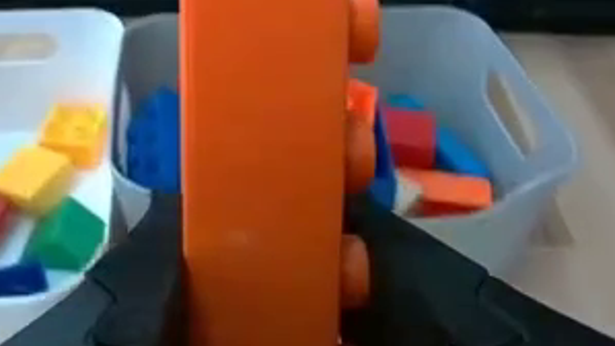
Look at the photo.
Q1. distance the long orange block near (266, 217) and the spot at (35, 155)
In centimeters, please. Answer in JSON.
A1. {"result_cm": 29.0}

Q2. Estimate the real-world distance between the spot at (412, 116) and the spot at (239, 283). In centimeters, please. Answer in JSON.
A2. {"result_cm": 27.8}

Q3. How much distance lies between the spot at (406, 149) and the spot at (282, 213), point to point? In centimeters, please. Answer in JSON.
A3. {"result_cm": 25.9}

